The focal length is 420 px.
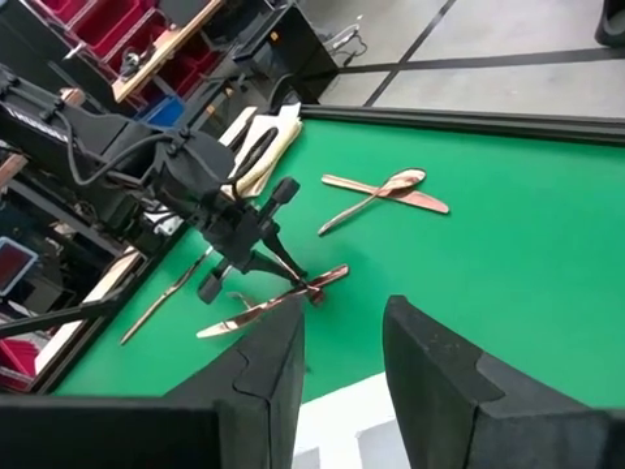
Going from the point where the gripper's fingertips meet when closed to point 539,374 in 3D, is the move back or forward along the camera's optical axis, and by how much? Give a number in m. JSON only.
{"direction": "forward", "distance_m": 0.213}

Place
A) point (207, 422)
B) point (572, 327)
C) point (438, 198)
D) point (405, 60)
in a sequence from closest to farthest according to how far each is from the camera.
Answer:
point (207, 422)
point (572, 327)
point (438, 198)
point (405, 60)

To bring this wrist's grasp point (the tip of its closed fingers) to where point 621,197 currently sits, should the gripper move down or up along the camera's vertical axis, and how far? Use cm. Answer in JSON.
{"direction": "up", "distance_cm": 5.1}

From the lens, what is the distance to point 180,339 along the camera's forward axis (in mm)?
618

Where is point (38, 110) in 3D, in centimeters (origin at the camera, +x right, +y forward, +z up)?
(-31.2, 47.0, 14.2)

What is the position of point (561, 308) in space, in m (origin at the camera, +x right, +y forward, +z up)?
(0.200, 0.341, -0.059)

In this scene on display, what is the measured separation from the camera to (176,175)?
40.7cm

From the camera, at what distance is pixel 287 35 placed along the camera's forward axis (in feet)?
8.718

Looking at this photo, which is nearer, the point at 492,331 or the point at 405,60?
the point at 492,331

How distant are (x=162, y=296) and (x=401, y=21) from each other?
2.675 meters

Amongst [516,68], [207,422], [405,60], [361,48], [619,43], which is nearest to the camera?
[207,422]

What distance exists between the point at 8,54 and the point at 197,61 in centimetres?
164.3

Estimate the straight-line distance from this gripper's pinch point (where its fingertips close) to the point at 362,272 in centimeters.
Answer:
38.2

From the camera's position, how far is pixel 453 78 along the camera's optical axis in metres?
2.066

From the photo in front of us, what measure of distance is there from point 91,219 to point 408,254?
20.87 inches

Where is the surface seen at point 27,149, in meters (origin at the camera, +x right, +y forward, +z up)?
(-0.381, 0.551, 0.114)

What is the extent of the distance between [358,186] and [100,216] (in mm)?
428

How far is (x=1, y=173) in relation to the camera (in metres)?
2.306

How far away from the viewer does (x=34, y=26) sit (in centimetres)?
357.6

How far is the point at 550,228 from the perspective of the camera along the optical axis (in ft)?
1.271

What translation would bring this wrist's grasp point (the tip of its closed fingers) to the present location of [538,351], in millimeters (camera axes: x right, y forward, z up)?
(169, 223, -73)

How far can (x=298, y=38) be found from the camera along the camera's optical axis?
2704mm

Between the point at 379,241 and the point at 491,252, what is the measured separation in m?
0.133

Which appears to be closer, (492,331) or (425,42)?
(492,331)

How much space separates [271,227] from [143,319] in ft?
1.147

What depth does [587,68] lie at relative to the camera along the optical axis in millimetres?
1621

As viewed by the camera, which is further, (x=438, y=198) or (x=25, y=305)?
(x=25, y=305)
